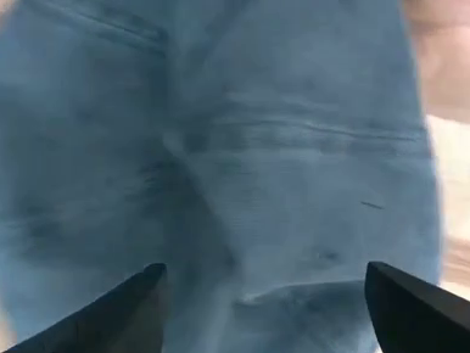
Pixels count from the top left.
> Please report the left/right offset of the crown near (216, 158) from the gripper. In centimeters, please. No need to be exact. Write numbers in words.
Left by two centimetres.
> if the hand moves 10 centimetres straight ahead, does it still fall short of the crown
No.
